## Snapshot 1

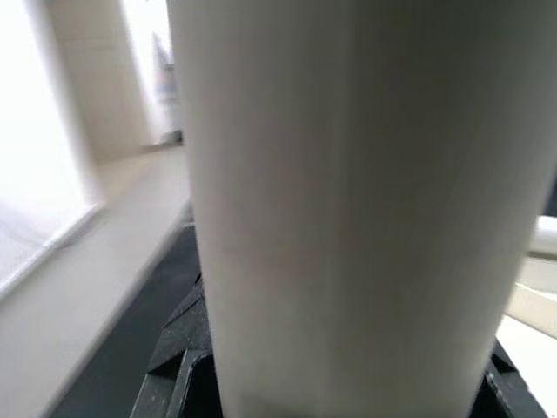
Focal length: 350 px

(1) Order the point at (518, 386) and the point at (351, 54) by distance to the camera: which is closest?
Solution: the point at (351, 54)
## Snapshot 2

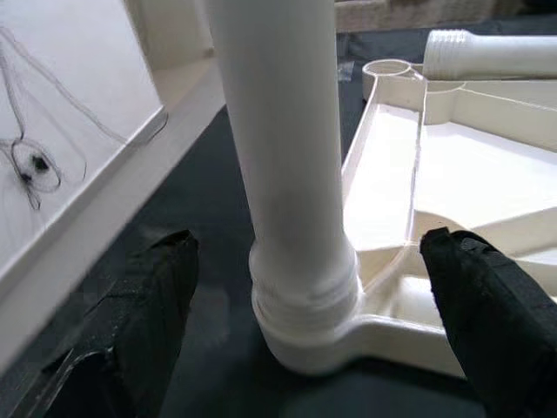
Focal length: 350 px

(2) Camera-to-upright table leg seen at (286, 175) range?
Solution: roughly 10.6 cm
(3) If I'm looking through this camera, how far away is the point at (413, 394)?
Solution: roughly 15.9 cm
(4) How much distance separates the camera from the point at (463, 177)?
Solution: roughly 27.7 cm
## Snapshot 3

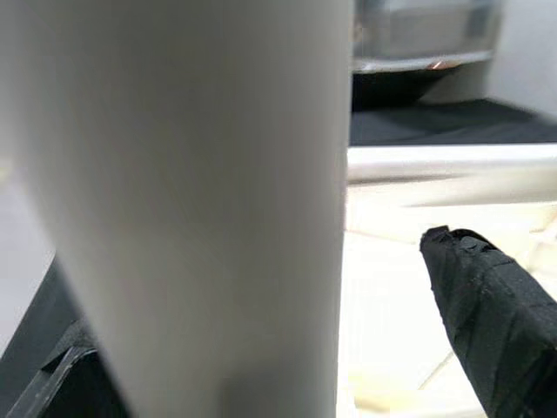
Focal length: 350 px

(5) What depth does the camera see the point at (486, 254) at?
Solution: roughly 7.9 cm
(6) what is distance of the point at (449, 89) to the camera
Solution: roughly 84.5 cm
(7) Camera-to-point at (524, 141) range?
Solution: roughly 57.7 cm
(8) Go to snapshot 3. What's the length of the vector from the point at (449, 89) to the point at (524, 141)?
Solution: roughly 32.0 cm
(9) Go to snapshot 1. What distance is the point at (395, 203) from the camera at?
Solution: roughly 4.3 cm
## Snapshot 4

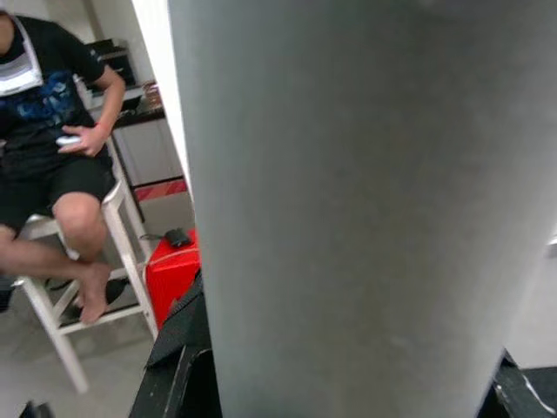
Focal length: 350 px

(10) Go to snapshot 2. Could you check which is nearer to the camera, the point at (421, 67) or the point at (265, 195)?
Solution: the point at (265, 195)
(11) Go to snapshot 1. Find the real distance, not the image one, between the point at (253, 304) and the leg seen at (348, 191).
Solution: roughly 2.3 cm
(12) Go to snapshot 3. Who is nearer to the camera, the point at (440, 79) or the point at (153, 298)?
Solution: the point at (153, 298)
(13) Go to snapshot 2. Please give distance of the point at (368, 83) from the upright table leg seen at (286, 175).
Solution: roughly 32.3 cm
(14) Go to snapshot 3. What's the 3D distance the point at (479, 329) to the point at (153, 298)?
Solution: roughly 6.5 cm
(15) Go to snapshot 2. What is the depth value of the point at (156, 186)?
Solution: roughly 33.7 cm
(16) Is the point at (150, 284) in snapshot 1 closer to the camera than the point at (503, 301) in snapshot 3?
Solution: no
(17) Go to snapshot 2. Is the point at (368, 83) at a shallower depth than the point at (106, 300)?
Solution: no
